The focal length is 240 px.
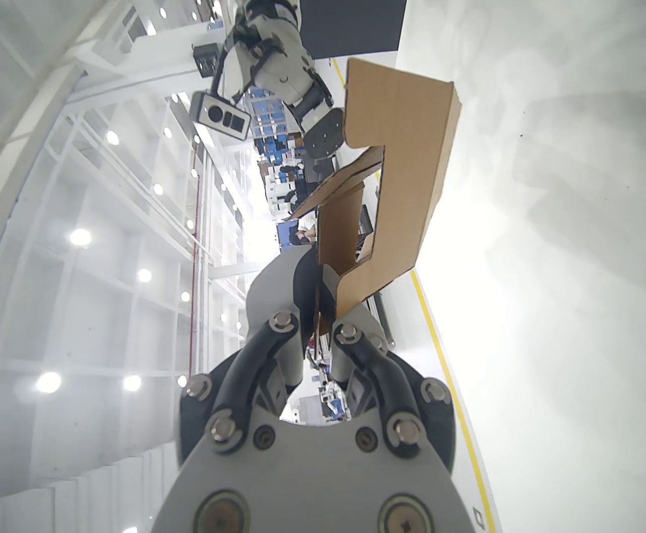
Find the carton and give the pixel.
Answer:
(404,150)

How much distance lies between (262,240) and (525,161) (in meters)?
7.317

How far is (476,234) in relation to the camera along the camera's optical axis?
331mm

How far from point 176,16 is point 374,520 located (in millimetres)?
8400

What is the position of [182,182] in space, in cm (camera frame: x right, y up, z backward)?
(-358.9, 237.1, -641.8)

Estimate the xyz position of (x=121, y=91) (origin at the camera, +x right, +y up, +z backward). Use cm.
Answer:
(-391.7, 360.7, -452.3)

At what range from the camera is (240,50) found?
20.4 cm

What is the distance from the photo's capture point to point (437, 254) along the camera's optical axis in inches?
17.56

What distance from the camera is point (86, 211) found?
422.1cm

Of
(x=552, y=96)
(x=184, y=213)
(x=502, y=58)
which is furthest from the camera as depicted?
(x=184, y=213)

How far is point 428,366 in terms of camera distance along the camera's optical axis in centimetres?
211.1

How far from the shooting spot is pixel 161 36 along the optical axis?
474.4 cm

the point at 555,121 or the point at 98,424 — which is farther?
the point at 98,424

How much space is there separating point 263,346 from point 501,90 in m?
0.347

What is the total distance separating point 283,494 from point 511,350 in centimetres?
36.6

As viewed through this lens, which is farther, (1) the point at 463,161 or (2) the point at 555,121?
(1) the point at 463,161

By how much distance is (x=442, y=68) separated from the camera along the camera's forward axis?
1.073 ft

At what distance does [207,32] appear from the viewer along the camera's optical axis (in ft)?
15.982
